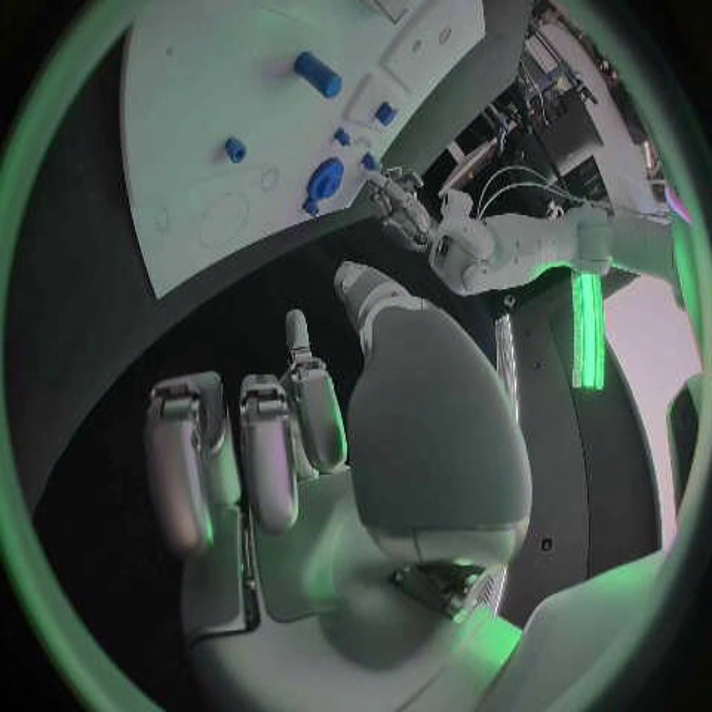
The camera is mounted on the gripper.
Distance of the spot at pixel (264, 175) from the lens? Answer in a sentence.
From where the picture was taken, the spot at pixel (264, 175) is about 6.7 inches away.
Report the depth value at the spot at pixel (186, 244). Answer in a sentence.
The scene depth at the spot at pixel (186, 244) is 5.9 inches.
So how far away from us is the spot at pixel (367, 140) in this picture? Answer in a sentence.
The scene depth at the spot at pixel (367, 140) is 9.3 inches.
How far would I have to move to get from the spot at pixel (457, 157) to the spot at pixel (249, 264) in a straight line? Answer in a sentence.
The spot at pixel (457, 157) and the spot at pixel (249, 264) sit about 65.2 inches from each other.
